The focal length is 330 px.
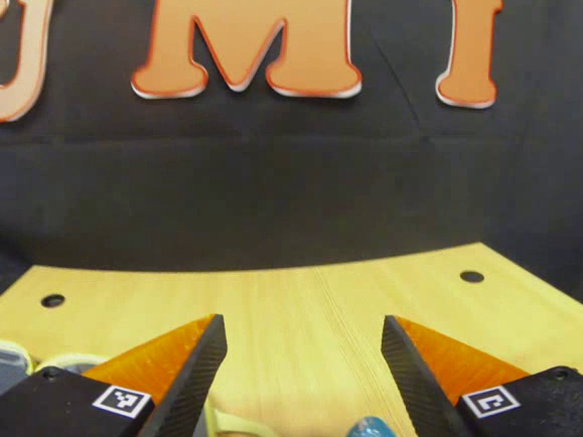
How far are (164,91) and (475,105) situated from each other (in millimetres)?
583

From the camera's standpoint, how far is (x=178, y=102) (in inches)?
18.44

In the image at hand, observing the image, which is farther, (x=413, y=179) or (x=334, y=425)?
(x=413, y=179)

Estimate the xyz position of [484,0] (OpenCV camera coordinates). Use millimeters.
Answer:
(379, -469, 401)

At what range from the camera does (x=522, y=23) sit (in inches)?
16.81

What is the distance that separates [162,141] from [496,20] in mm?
705

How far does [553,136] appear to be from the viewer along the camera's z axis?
0.586 m

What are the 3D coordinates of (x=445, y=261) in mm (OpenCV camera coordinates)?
(362, 124, 698)

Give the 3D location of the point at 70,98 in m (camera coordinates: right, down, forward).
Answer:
(-0.391, -0.222, 0.428)

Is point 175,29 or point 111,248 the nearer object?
point 175,29

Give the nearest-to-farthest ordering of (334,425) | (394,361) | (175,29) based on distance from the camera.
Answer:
(394,361) < (334,425) < (175,29)

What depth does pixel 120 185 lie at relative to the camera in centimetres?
53.0

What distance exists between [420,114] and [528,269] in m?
0.685

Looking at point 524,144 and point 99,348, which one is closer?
point 99,348

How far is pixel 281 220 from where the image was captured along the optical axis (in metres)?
0.612

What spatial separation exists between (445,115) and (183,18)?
1.671ft

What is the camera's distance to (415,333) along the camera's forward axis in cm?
12.7

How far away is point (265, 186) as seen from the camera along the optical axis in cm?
57.1

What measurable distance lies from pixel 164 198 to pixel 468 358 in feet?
1.822

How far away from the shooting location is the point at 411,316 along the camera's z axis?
0.524 metres

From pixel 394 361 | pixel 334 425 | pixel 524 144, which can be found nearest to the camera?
pixel 394 361

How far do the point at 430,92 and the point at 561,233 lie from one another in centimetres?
71.7

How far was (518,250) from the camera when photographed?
0.748 metres
